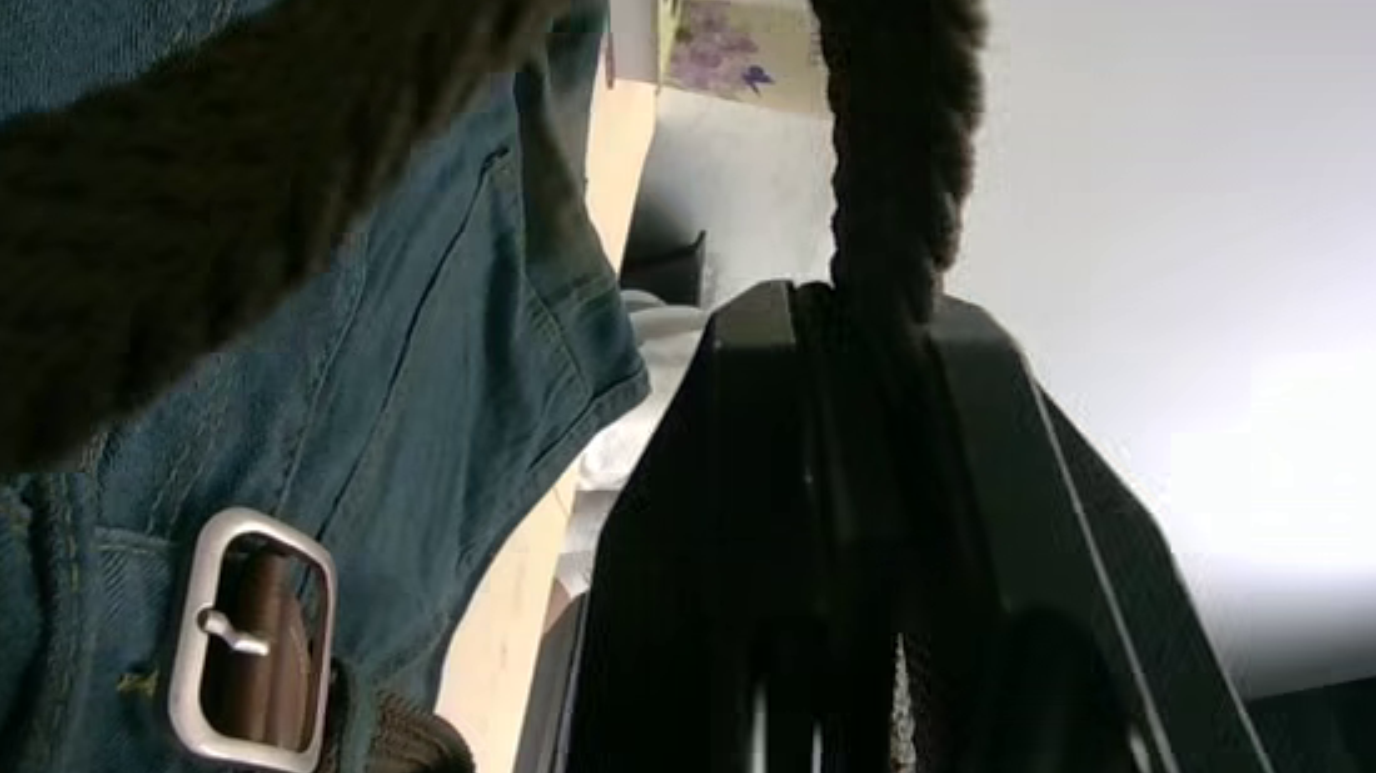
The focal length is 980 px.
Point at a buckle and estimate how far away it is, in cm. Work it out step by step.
Position in the image: (251, 656)
Edges: (237, 763), (279, 522)
Size in the image = √((279 - 237)² + (763 - 522)²) = 245 px
True size ≈ 4.2 cm
Depth = focal length · true size / size in the image = 980 · 4.2 / 245 = 16.8 cm
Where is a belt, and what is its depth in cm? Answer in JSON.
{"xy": [256, 711], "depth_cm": 17.5}
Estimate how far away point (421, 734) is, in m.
0.259
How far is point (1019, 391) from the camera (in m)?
0.071
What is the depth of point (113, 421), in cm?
6.5
